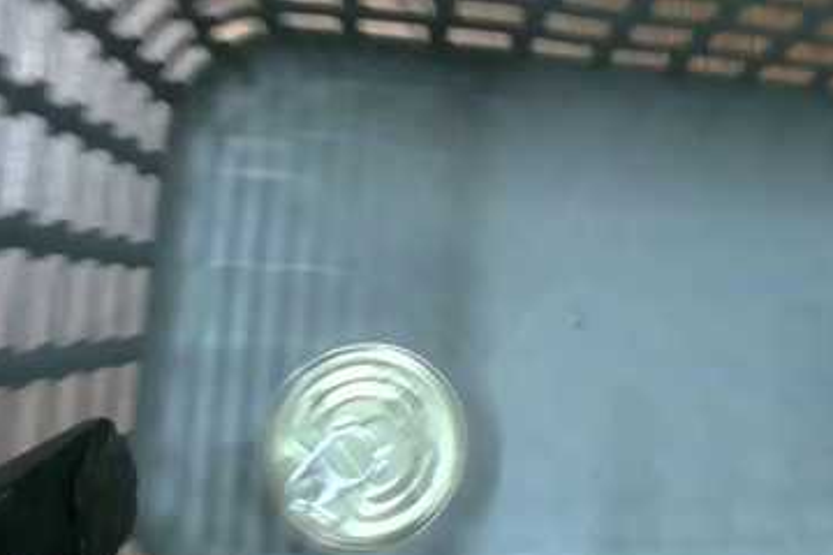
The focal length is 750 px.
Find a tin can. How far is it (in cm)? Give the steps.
Pixel: (364, 433)
Edge pixels: (364, 345), (364, 551)
Apparent size = 551 - 345 = 206 px
True size ≈ 8.4 cm
Depth = focal length * true size / apparent size = 750 * 8.4 / 206 = 30.6 cm
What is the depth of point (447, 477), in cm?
32.0
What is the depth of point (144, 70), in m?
0.28
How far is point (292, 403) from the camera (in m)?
0.31
